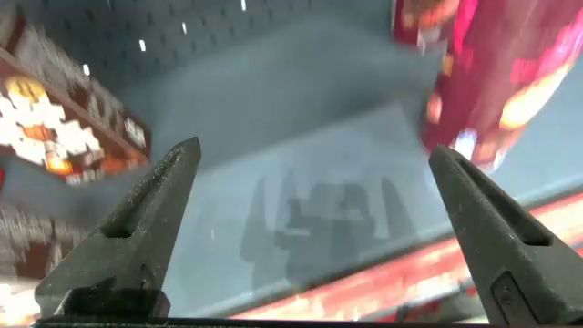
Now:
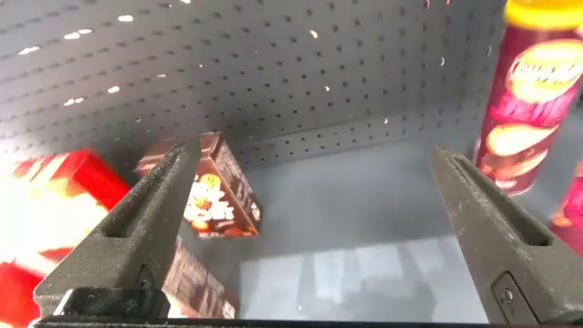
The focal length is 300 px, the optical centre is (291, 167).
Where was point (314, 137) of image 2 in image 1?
[198, 22]
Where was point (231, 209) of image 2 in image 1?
[89, 131]
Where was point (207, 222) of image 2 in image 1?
[67, 160]
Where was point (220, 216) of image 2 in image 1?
[81, 147]
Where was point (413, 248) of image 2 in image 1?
[338, 132]
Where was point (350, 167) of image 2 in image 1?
[252, 56]
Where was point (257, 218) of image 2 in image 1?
[140, 140]
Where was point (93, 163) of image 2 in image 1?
out of view
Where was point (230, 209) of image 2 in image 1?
[87, 131]
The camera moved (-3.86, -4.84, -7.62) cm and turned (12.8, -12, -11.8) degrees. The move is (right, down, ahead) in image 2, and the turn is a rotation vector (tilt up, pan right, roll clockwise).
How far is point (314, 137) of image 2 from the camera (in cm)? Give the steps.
Match in image 1: (198, 22)
Lens distortion: small
Without the rotation = (198, 22) rotated by (-12.8, 12, 11.8) degrees = (289, 93)
Shift in y = 93 - 137 = -44 px
Pixels from centre = 93 - 167 = -74 px
Depth = (focal length · move down - pixels from centre · move ahead) / shift = (300 · (-4.84) - (-74) · (-7.62)) / (-44) = (-1452 - 563.88) / (-44) = -2015.88 / (-44) = 45.8 cm
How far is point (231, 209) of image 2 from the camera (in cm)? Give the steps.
Match in image 1: (89, 131)
Lens distortion: small
Without the rotation = (89, 131) rotated by (-12.8, 12, 11.8) degrees = (175, 168)
Shift in x = 175 - 231 = -56 px
Pixels from centre = 175 - 291 = -116 px
Depth = (focal length · move right - pixels from centre · move ahead) / shift = (300 · (-3.86) - (-116) · (-7.62)) / (-56) = (-1158 - 883.92) / (-56) = -2041.92 / (-56) = 36.5 cm
